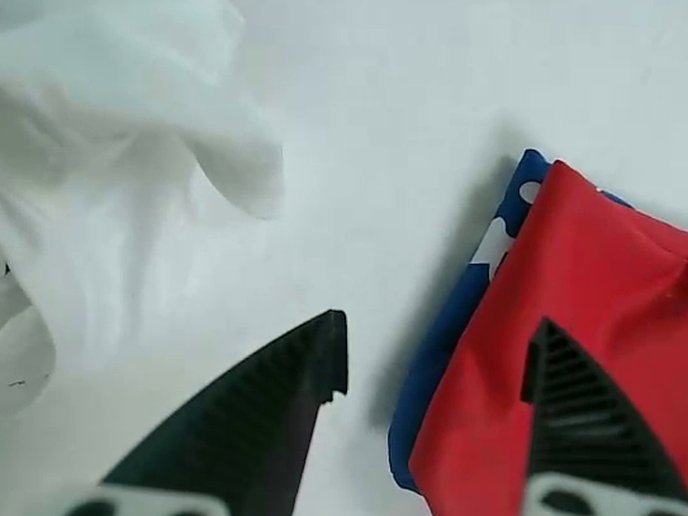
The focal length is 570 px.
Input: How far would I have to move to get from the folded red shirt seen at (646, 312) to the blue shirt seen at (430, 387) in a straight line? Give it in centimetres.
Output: roughly 9.6 cm
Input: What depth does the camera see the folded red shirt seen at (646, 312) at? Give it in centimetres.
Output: roughly 23.3 cm
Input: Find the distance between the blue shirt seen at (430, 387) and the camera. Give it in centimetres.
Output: roughly 23.5 cm
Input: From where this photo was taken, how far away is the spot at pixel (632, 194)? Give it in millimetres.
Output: roughly 255 mm
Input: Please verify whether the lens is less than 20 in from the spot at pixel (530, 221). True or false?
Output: true
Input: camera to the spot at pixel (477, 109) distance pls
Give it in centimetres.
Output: roughly 24.6 cm
